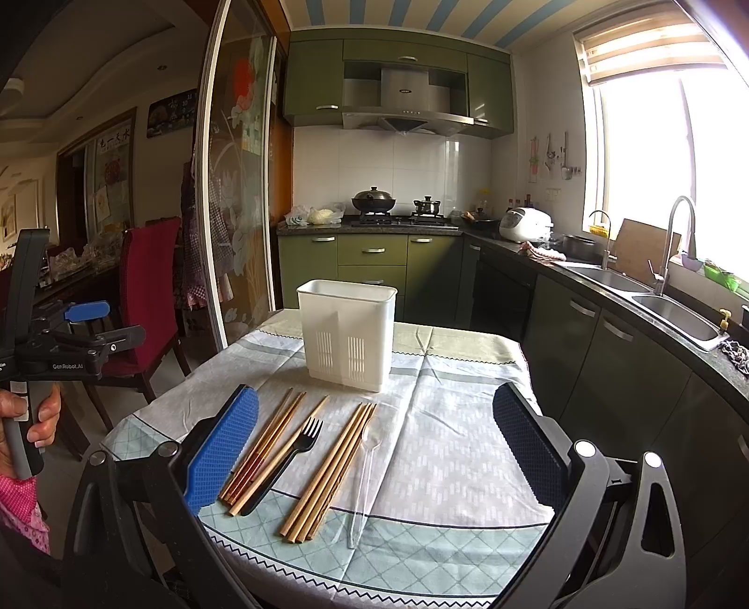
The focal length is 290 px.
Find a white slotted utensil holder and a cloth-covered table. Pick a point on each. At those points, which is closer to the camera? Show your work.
White slotted utensil holder: at (347, 332), depth ≈ 42.1 cm
Cloth-covered table: at (444, 445), depth ≈ 34.4 cm
Comparison: 34.4 < 42.1
Answer: cloth-covered table
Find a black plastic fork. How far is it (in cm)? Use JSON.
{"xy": [290, 454], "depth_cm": 32.4}
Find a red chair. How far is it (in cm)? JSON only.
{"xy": [150, 290], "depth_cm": 94.1}
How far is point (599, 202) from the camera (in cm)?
124.1
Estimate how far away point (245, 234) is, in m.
1.32
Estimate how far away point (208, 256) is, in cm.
90.0
